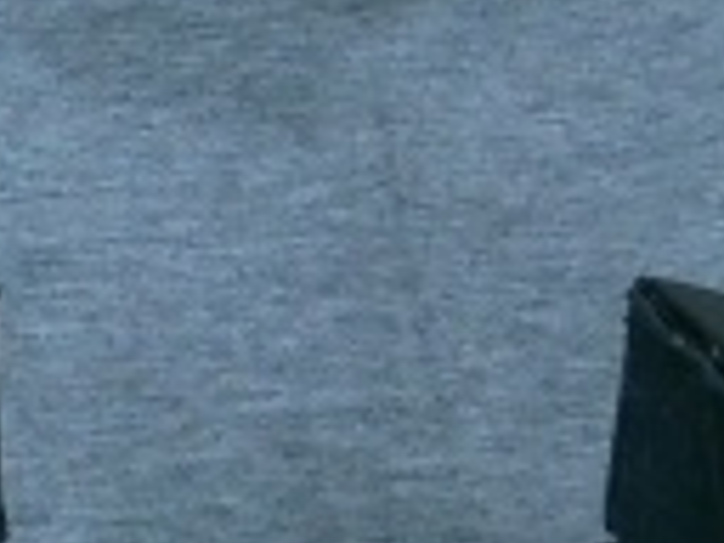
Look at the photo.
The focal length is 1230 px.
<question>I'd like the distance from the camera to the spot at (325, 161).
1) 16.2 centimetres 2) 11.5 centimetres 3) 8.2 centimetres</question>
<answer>1</answer>
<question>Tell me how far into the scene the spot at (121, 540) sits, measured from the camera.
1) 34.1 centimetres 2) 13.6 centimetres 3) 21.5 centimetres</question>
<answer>2</answer>
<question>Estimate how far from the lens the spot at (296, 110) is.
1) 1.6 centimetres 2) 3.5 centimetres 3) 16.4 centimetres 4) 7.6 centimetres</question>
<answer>3</answer>
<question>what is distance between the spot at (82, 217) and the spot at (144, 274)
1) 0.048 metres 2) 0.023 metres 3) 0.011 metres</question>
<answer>3</answer>
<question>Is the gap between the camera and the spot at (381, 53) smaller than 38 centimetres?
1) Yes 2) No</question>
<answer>1</answer>
